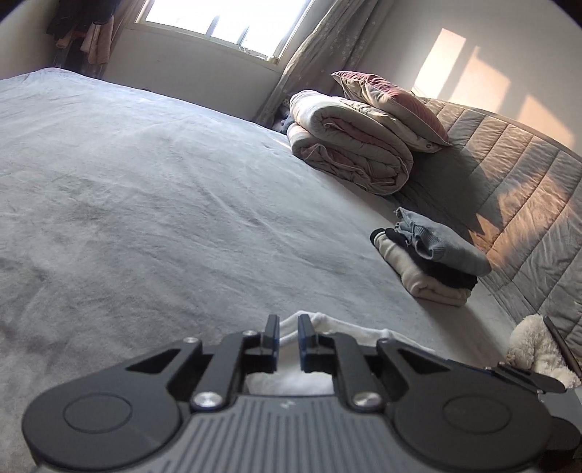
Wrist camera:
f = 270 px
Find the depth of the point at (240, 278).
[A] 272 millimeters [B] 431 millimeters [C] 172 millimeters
[A]

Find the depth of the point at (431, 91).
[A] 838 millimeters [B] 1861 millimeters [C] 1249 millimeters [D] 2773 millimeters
[C]

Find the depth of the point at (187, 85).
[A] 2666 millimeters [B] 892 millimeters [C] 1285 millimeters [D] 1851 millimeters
[D]

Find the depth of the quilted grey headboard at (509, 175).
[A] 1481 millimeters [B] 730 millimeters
[B]

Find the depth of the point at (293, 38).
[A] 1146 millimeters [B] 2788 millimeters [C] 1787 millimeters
[C]

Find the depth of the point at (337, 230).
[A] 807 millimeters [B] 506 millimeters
[B]

